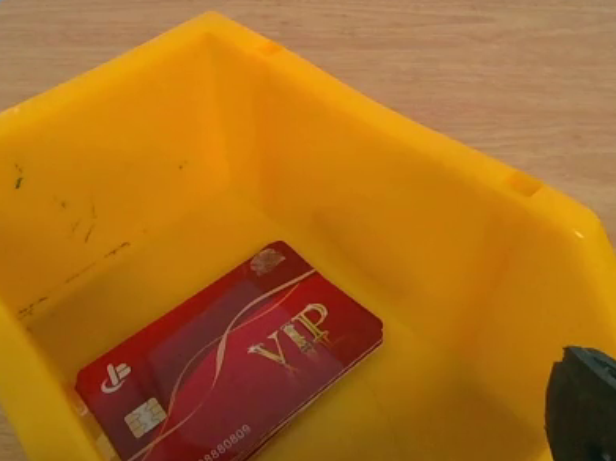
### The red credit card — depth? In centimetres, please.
18.8 cm

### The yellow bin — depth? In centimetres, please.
20.4 cm

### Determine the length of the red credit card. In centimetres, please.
8.6 cm

